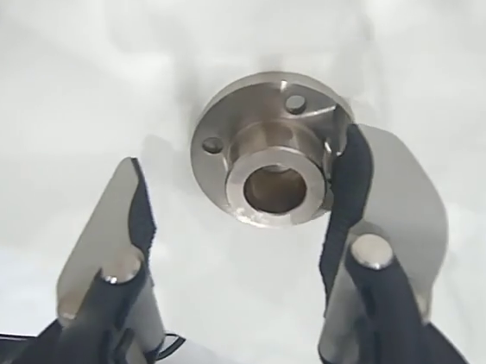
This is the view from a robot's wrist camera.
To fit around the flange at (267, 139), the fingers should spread 0.043 meters.
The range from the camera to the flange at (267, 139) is 0.116 meters.
